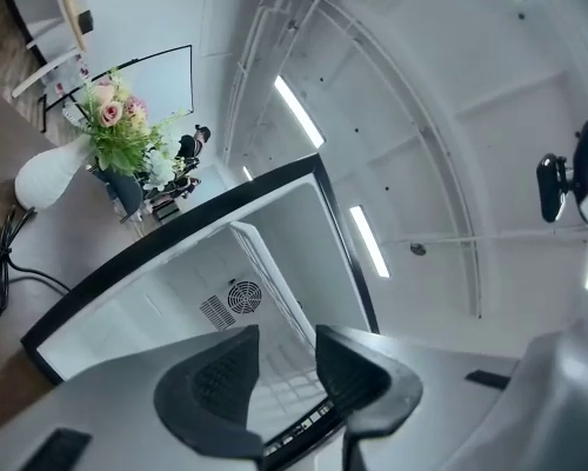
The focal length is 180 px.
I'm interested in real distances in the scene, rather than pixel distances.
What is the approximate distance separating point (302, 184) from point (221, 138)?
5754 millimetres

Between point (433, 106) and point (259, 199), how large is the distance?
2.41 metres

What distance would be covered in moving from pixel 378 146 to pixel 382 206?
1051 millimetres

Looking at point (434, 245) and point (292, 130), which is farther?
point (292, 130)

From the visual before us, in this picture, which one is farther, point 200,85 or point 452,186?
point 200,85

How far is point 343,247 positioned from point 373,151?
9.510ft

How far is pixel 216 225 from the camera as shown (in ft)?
0.57

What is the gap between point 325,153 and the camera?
3.35 meters

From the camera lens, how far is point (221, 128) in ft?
14.09

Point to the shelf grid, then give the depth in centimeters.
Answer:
[294,396], 29.0 centimeters

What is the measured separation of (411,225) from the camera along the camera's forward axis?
267.1cm

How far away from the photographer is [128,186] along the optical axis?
1.01 meters

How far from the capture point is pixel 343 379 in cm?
7.9

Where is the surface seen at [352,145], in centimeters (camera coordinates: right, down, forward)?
(99.8, -154.2, 277.7)

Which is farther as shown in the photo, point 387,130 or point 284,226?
point 387,130

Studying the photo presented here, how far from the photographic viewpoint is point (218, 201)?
0.560ft

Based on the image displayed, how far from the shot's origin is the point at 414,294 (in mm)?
3109

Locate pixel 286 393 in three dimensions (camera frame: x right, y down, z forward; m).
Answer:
(-0.014, 0.337, 0.301)
